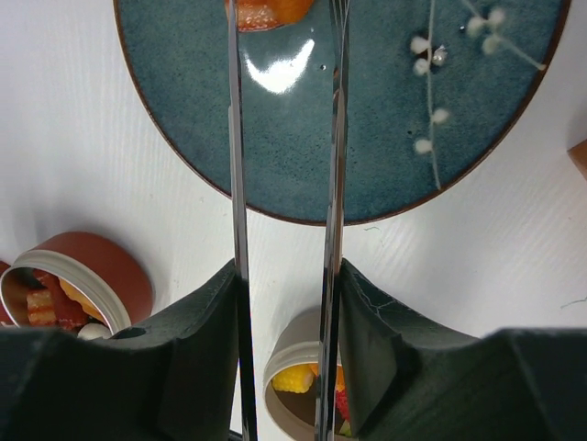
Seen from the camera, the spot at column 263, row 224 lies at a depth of 260mm.
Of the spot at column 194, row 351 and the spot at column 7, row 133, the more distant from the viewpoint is the spot at column 7, row 133.
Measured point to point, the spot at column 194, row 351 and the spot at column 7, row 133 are 316mm apart.
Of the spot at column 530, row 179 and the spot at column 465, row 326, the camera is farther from the spot at column 465, row 326.
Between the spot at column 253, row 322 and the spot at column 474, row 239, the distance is 188mm.
